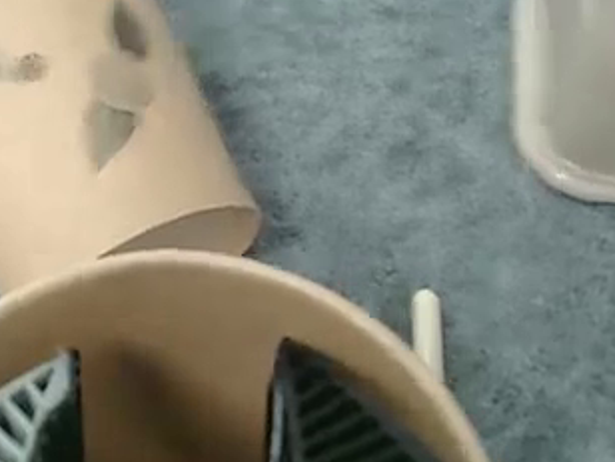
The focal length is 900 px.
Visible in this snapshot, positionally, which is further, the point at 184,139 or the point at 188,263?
the point at 184,139

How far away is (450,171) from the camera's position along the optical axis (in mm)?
232

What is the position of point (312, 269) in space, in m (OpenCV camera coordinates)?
(0.001, 0.009, 0.216)

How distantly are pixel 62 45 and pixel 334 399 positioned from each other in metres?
0.088

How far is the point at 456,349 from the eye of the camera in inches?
8.27

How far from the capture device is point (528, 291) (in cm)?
21.8

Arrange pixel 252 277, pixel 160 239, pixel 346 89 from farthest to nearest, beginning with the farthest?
pixel 346 89, pixel 160 239, pixel 252 277

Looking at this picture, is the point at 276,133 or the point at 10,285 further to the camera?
the point at 276,133

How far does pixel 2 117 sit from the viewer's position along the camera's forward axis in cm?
15.9

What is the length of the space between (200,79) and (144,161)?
8.5 cm

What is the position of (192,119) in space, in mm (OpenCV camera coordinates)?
(-22, -22, 174)

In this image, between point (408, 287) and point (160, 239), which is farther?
point (408, 287)

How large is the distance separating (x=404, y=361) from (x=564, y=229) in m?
0.122

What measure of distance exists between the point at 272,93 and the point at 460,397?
0.299 feet

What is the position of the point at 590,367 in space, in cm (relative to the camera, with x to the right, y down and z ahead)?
(6.1, 3.0, 21.0)

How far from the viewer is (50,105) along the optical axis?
0.159 m

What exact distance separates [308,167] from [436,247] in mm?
37

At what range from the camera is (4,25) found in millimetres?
162

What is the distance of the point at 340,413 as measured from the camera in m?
0.111

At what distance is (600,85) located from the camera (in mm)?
200

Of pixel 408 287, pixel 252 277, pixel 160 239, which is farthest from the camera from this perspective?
pixel 408 287

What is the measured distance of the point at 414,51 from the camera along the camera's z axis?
9.80 inches

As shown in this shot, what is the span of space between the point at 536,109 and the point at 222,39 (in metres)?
0.083
